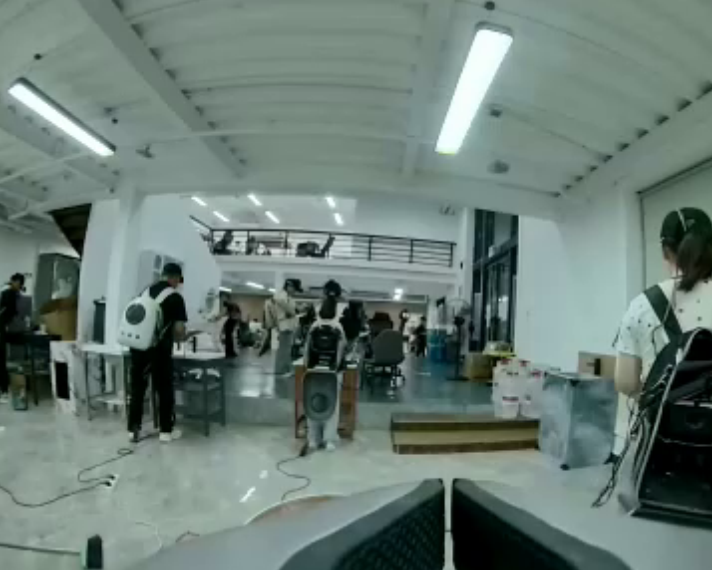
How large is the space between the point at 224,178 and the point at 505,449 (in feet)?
13.780

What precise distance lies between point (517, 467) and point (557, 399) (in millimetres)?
697

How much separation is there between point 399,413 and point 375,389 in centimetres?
81.2

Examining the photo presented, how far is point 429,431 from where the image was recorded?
272.3cm

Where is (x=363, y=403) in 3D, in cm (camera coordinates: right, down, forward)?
(4.9, 131.4, 322.7)

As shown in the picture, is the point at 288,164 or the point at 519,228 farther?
the point at 519,228

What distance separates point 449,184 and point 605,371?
261.8 cm

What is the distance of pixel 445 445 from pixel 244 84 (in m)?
3.455

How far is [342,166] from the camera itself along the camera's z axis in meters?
3.409

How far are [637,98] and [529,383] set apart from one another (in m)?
2.916

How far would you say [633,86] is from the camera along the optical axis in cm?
133.1

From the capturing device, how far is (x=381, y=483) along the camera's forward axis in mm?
1930

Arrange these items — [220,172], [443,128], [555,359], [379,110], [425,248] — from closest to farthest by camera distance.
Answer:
[443,128]
[379,110]
[555,359]
[220,172]
[425,248]

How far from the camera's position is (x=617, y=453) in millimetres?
1707

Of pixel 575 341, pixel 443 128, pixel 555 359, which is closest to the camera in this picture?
pixel 443 128

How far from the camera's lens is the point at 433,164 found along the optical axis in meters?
3.138

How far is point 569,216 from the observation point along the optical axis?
116.83 inches

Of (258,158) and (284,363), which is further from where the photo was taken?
(284,363)

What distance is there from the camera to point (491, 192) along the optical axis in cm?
328.8

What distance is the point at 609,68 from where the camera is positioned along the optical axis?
1305 millimetres

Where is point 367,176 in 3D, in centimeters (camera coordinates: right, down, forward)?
(10.1, -121.7, 338.3)

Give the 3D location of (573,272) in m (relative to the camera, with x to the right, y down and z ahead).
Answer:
(2.403, -0.218, 2.820)

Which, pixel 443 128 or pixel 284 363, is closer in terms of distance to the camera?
pixel 443 128
